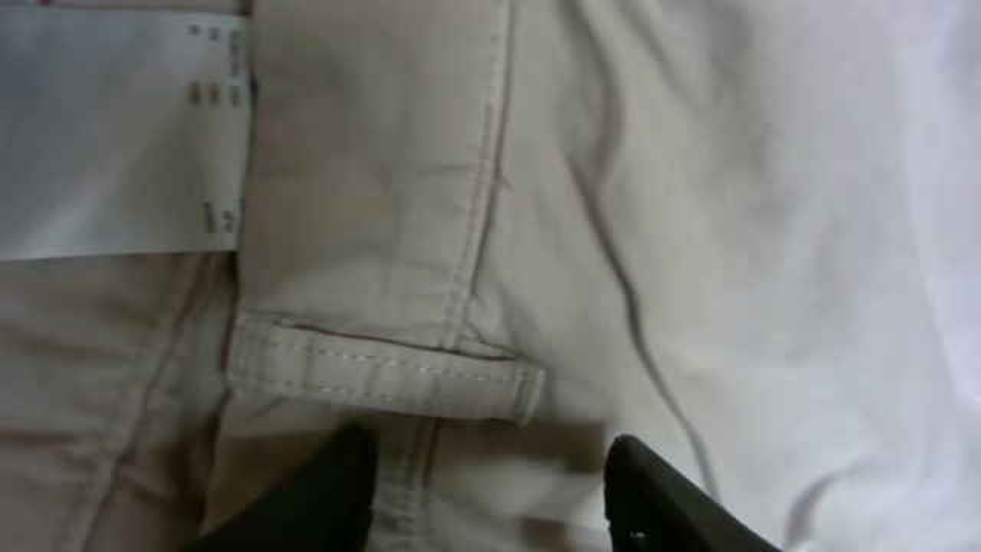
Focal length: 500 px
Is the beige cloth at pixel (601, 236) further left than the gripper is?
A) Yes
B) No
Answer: B
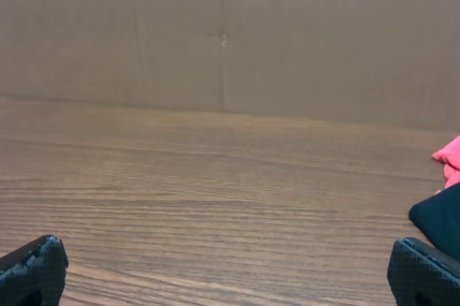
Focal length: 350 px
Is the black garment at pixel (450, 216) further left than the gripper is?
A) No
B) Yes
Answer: A
